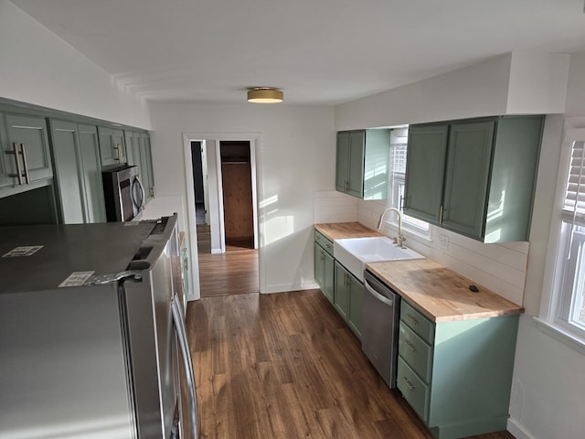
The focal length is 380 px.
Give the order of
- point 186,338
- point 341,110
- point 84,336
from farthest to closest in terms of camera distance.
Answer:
point 341,110 > point 186,338 > point 84,336

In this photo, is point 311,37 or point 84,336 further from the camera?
point 311,37

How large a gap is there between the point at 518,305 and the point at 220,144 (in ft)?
19.6

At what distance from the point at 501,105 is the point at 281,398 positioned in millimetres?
2581

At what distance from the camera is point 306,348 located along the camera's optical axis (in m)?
3.71

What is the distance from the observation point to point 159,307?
93cm

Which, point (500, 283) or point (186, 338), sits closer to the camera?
point (186, 338)

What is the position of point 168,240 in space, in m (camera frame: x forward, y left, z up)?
(1.16, 0.38, -0.07)

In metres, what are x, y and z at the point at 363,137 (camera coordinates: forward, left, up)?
(4.04, -0.76, 0.88)

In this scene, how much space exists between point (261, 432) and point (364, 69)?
8.41 feet

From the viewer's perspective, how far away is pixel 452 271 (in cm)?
311

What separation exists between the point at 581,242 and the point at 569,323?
1.57 feet

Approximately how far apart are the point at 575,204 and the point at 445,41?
115cm

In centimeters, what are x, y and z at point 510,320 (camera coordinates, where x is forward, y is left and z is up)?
(248, -143, -66)

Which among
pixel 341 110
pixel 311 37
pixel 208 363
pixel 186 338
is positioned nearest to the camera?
pixel 186 338

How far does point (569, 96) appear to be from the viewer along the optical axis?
6.84 ft

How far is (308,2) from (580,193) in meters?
1.79

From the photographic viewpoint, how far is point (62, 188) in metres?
1.67

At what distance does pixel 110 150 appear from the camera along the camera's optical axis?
2.48 m

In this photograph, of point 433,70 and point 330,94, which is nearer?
point 433,70

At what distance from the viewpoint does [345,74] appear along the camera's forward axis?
2584 mm

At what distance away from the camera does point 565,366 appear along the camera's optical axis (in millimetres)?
2191

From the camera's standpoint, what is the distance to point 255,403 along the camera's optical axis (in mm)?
2949
